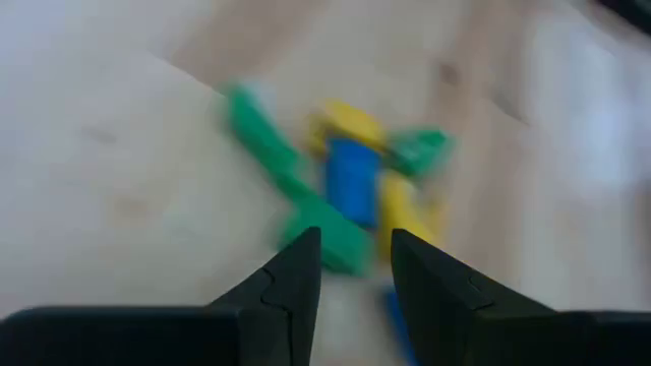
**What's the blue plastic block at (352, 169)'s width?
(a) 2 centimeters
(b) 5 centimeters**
a

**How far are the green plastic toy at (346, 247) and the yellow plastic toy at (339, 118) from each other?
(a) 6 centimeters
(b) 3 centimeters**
a

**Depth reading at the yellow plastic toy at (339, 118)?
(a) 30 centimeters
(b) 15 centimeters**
b

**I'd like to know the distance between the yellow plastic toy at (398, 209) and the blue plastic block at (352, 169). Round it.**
3 centimeters

